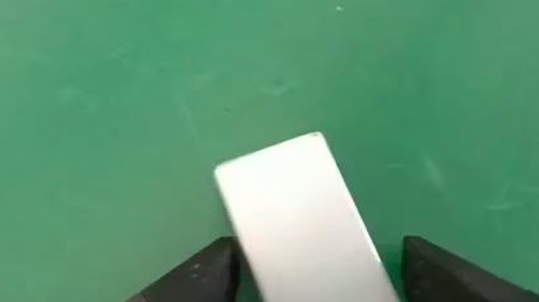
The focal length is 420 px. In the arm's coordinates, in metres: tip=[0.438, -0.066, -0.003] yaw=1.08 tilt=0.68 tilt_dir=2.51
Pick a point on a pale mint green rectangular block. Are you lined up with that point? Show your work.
Pale mint green rectangular block: at (321, 269)
Going straight down, the gripper lands at: (316, 261)
Gap right in the picture ≈ -0.002 m
Gap up in the picture ≈ -0.003 m
Picture right, in the arm's axes = (cos(yaw), sin(yaw)) = (cos(1.08), sin(1.08)) = (0.471, 0.882)
Picture up, in the arm's axes = (-sin(yaw), cos(yaw)) = (-0.882, 0.471)
Move = gap right × picture right + gap up × picture up = -0.002 × (0.471, 0.882) + (-0.003) × (-0.882, 0.471) = (0.002, -0.003) m
Target = tip + move = (0.438, -0.066) + (0.002, -0.003) = (0.440, -0.069) m
Length of the move = √(0.002² + (-0.003)²) = 0.004 m
Lined up (within 0.02 m)? 0.004 < 0.02, so yes
